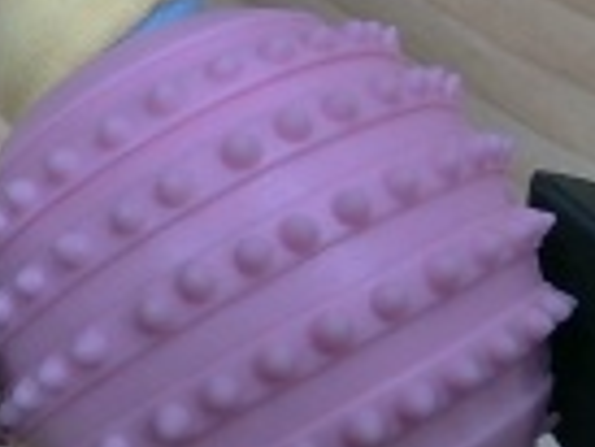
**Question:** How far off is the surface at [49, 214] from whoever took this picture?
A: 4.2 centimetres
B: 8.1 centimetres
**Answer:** B

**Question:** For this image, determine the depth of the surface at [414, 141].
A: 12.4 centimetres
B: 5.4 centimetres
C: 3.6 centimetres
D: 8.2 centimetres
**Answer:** D

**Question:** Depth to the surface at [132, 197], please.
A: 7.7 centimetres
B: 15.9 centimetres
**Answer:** A

